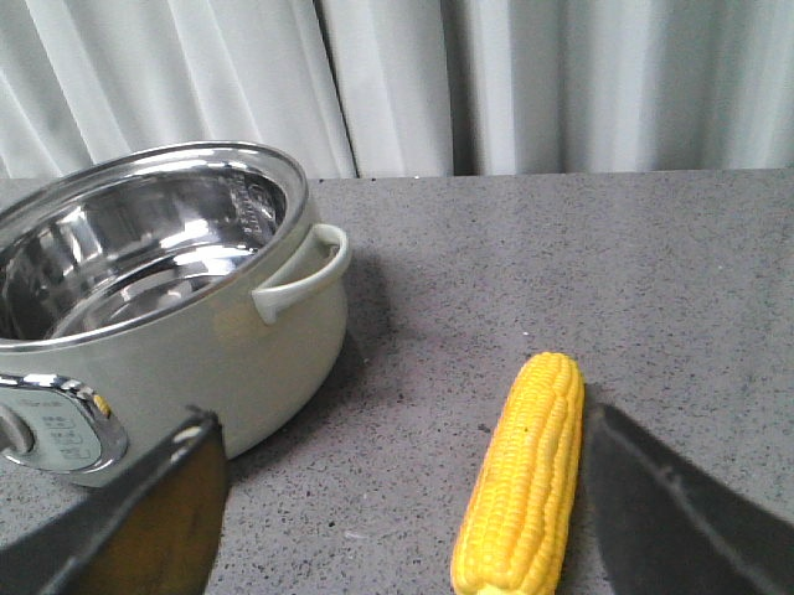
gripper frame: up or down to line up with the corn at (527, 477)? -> Down.
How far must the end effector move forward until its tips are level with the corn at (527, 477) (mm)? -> Roughly 145 mm.
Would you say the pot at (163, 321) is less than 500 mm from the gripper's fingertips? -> Yep.
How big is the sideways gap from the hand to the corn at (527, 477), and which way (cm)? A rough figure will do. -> 6 cm to the right.
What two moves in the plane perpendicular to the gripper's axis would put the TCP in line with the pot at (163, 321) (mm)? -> 119 mm to the left; 55 mm down.
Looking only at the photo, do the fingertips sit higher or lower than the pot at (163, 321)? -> Lower.
